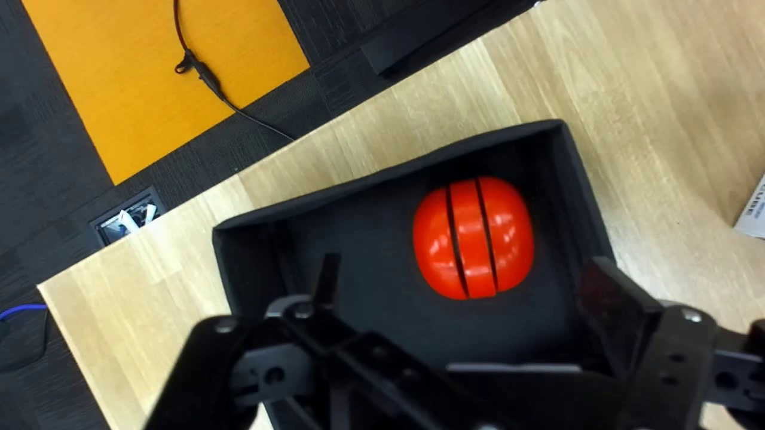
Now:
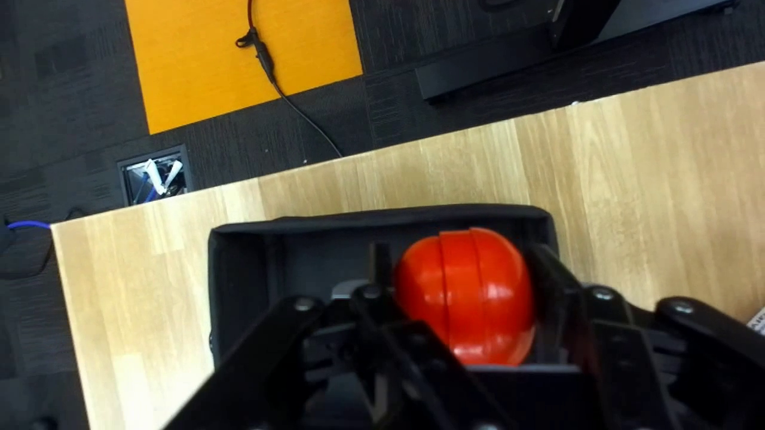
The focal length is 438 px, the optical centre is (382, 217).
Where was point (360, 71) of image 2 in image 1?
[306, 65]
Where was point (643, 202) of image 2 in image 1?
[631, 84]
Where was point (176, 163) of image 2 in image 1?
[149, 207]
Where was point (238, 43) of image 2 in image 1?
[177, 69]
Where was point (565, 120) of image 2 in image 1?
[531, 24]
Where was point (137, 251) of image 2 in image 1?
[134, 285]
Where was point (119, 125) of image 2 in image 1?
[81, 185]
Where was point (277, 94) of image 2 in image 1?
[231, 110]
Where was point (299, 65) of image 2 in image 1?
[245, 75]
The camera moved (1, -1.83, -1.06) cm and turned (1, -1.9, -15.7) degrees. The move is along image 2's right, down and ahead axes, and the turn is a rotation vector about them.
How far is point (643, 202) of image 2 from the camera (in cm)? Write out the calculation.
Match in image 1: (631, 84)
Lens distortion: small
With the camera's turn undone = (631, 84) rotated by (-1, 1.9, 15.7) degrees = (676, 165)
Shift in y = 165 - 202 = -37 px
Pixels from centre = 165 - 217 = -52 px
Depth = (focal length × move down - pixels from centre × move ahead) / shift = (438 × (-1.83) - (-52) × (-1.06)) / (-37) = (-801.54 - 55.12) / (-37) = -856.66 / (-37) = 23.2 cm
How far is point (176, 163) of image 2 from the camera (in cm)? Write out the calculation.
Match in image 1: (149, 207)
Lens distortion: small
With the camera's turn undone = (149, 207) rotated by (-1, 1.9, 15.7) degrees = (178, 155)
Shift in y = 155 - 163 = -8 px, too small to triangulate
Depth by eye ≈ 116.0 cm
